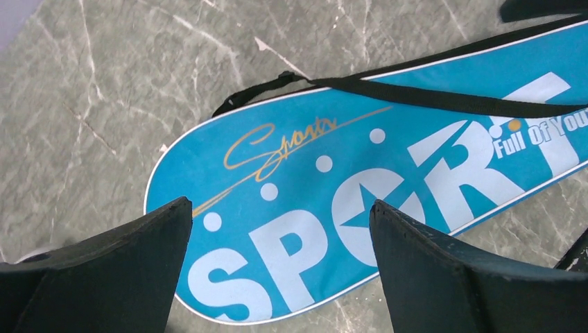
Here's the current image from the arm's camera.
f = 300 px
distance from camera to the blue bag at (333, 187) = 0.320 m
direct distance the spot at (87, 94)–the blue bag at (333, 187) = 0.342 m
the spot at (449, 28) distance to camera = 0.348 m
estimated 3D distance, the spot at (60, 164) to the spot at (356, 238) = 0.386 m
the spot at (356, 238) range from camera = 0.317 m
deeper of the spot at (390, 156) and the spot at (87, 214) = The spot at (87, 214)
